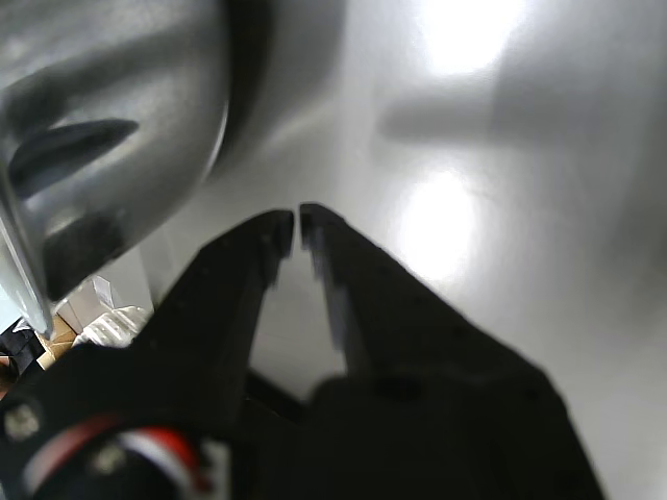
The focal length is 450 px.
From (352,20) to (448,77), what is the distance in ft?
0.11

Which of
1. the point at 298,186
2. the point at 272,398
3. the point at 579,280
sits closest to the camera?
the point at 579,280

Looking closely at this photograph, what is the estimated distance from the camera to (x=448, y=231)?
145mm

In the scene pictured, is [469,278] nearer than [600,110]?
No

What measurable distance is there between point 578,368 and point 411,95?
0.12 metres

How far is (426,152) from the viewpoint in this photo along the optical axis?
0.431 feet

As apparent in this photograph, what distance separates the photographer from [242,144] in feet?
0.58

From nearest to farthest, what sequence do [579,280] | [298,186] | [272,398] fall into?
[579,280] → [298,186] → [272,398]

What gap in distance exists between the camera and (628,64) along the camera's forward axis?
7.8cm

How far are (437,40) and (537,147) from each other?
0.131 ft

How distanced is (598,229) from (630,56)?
0.175 feet

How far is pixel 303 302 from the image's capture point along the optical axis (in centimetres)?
21.4

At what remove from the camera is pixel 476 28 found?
9.8 cm

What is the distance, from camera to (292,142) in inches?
6.26

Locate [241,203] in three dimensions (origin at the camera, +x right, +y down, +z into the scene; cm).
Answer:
(-3.6, -2.2, 19.7)

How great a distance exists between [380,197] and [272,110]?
0.05m

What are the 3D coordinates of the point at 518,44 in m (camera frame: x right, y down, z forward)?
(0.049, -0.053, 0.094)

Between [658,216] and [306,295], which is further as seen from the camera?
[306,295]

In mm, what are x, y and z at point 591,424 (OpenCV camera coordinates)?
(116, 74, 152)

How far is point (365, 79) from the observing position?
12.7 cm

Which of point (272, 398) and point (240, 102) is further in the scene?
point (272, 398)

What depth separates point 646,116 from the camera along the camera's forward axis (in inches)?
3.26

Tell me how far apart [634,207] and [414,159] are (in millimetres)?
71
